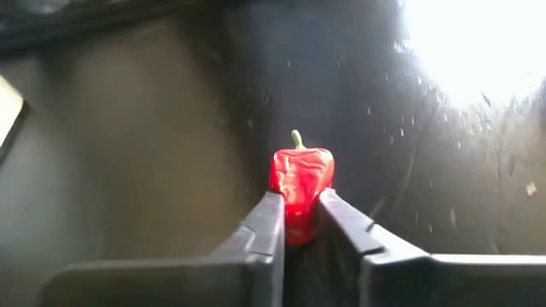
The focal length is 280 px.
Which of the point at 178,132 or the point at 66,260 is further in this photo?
the point at 178,132

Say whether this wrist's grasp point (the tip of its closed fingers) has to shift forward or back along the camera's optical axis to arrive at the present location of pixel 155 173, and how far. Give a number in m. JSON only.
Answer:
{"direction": "forward", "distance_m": 0.033}

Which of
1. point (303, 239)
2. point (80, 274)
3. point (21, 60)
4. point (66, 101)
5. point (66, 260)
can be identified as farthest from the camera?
point (21, 60)

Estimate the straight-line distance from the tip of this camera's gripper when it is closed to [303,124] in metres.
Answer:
0.049

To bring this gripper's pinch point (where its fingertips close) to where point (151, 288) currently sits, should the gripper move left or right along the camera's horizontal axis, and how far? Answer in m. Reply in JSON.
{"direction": "left", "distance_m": 0.027}

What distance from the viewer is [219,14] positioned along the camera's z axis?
0.221 meters

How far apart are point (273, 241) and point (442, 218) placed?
0.078 meters

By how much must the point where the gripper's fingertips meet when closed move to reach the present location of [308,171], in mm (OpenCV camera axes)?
(0, -12, -9)

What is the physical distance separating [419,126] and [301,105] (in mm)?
60

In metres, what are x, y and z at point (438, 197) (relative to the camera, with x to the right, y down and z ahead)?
(0.065, 0.017, 0.112)

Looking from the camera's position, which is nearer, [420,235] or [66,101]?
[420,235]

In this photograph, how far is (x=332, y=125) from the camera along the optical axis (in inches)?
5.55

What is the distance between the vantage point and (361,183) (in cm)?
12.1

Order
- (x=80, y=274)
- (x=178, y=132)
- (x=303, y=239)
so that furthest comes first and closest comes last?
(x=178, y=132) > (x=303, y=239) > (x=80, y=274)

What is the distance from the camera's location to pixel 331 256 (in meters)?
0.083

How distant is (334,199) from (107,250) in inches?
4.05

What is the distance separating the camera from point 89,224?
131mm

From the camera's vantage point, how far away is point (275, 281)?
63 millimetres

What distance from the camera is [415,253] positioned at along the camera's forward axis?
0.198 ft

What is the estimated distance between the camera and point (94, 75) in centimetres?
20.0

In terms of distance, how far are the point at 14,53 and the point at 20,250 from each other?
19.8 cm

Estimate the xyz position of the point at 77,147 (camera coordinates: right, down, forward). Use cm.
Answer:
(-11.8, -0.4, 16.1)

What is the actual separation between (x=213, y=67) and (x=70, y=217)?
0.382 ft

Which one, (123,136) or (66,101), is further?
(66,101)

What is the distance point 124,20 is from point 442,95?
0.253 meters

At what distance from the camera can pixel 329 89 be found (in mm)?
155

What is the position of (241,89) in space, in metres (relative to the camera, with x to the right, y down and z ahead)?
(-0.022, -0.040, 0.167)
